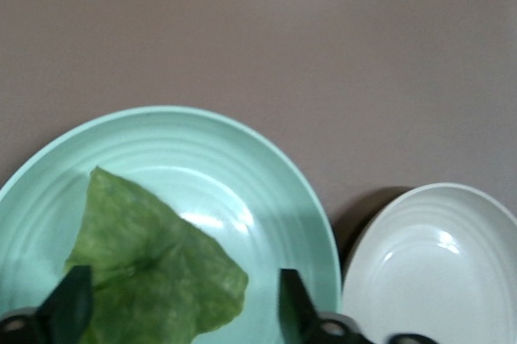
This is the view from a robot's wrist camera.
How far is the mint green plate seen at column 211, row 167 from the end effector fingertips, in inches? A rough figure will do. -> about 3 inches
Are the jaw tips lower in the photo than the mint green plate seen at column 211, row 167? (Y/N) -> Y
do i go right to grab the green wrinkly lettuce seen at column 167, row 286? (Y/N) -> N
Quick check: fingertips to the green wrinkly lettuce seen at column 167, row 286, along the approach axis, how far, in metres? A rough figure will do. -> about 0.03 metres
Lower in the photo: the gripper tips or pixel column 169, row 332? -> pixel column 169, row 332
